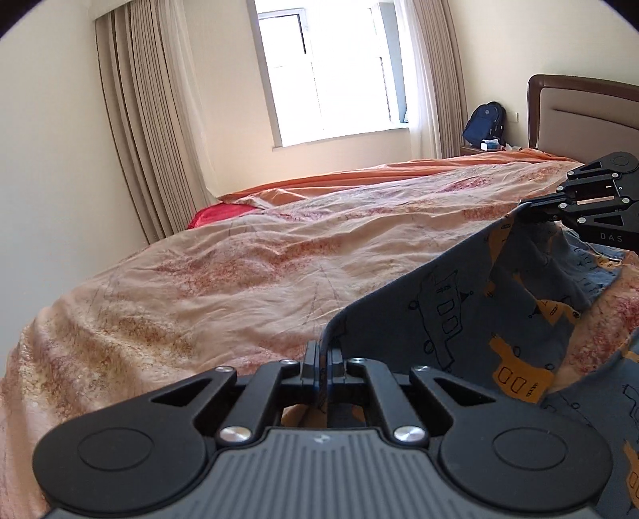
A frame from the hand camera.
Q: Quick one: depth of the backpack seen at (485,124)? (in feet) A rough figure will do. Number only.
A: 6
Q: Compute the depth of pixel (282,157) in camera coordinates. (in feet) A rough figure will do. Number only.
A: 8
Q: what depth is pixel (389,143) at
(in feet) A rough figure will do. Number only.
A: 8
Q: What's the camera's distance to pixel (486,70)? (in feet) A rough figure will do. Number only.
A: 6
